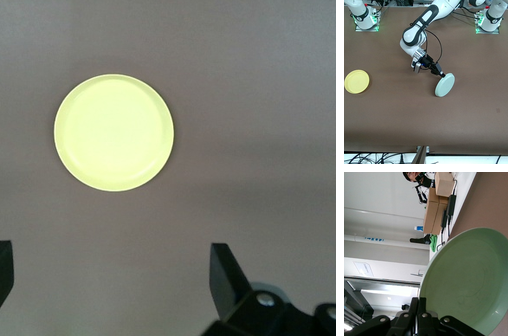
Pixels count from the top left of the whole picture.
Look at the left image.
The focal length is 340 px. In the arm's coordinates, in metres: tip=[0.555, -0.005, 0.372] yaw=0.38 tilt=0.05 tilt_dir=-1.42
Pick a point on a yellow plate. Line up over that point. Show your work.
Yellow plate: pixel (114, 133)
Going straight down, the gripper lands at: (130, 129)
Error right in the image: about -0.025 m
Error up in the image: about -0.008 m
Image right, in the arm's axes = (cos(yaw), sin(yaw)) = (cos(0.38), sin(0.38)) = (0.929, 0.371)
Image up, in the arm's axes = (-sin(yaw), cos(yaw)) = (-0.371, 0.929)
Move = error right * image right + error up * image up = -0.025 * (0.929, 0.371) + (-0.008) * (-0.371, 0.929) = (-0.020, -0.017) m
Target = tip + move = (0.555, -0.005) + (-0.020, -0.017) = (0.535, -0.022) m
Distance to move = sqrt((-0.020)^2 + (-0.017)^2) = 0.026 m
Already lined up (within 0.02 m)? 0.026 >= 0.02, so no
